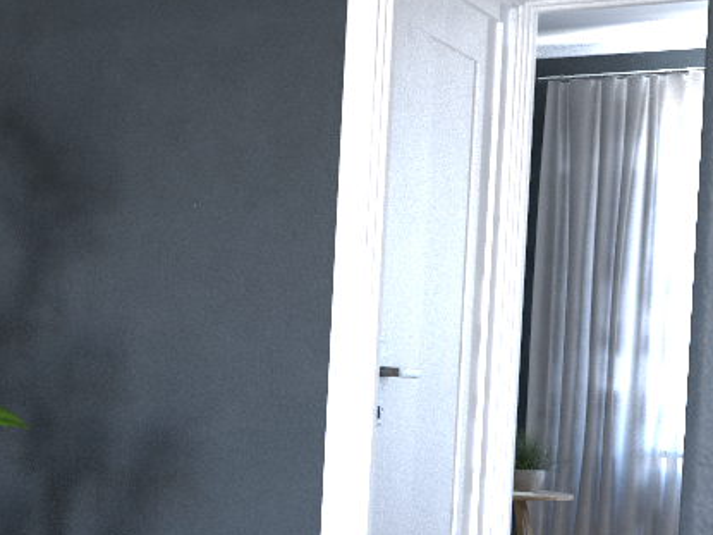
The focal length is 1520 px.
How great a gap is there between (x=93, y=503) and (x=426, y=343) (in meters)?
0.99

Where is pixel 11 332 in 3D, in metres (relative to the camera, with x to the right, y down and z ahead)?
(-0.95, 0.18, 4.13)

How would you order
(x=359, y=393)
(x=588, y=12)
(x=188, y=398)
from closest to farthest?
(x=359, y=393) → (x=188, y=398) → (x=588, y=12)

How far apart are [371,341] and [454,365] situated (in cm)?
70

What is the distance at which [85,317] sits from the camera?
13.2 feet

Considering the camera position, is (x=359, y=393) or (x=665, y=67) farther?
(x=665, y=67)

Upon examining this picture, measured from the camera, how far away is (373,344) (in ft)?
11.9

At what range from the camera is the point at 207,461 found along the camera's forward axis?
12.5 feet

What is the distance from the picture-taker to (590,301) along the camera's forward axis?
8.18 m

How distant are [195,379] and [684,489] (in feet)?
6.31

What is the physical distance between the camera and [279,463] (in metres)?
3.72

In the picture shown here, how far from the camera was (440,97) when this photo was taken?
417 centimetres

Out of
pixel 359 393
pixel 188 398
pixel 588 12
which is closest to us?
pixel 359 393

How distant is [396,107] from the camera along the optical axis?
3899 mm

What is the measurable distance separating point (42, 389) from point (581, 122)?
4.80 m

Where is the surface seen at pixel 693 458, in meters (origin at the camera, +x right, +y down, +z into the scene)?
(0.47, 0.27, 2.14)

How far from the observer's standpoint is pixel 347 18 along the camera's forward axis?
3.71m

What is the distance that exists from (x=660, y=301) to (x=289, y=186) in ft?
15.0

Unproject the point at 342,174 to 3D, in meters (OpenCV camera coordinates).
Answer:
(-0.03, -0.22, 3.68)

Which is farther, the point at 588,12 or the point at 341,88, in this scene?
the point at 588,12

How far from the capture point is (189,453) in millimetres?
3841

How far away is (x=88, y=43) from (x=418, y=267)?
1.06 metres
